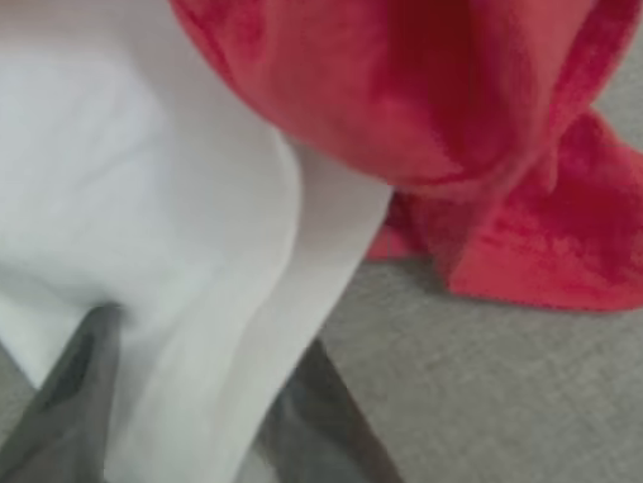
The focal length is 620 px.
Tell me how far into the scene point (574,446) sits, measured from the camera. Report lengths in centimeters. 11.5 centimeters
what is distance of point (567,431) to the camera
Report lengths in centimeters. 11.7 centimeters
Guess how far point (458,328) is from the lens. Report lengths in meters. 0.121 meters
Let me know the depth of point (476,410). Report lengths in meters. 0.111 meters
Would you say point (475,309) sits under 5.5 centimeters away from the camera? no
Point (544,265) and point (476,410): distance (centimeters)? 3.9 centimeters
